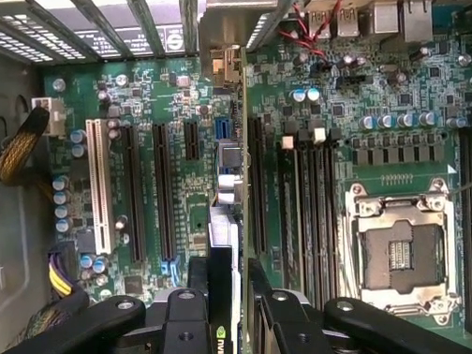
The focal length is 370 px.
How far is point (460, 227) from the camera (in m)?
0.251
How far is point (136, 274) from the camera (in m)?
0.248
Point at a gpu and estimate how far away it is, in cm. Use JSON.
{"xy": [222, 236], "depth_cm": 14.0}
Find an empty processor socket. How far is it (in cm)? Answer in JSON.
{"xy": [395, 250], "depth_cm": 24.8}
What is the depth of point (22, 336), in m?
0.209
